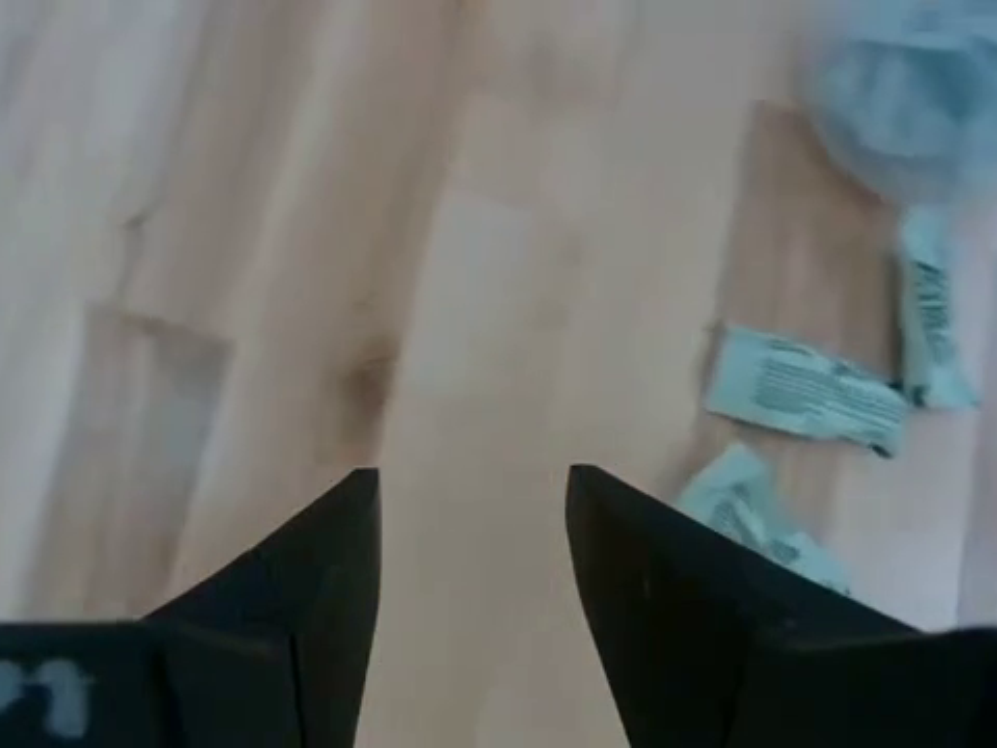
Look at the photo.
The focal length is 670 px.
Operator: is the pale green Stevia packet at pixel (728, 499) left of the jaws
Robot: no
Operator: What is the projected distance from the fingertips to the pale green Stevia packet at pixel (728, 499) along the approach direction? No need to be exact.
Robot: That'd be 8 centimetres.
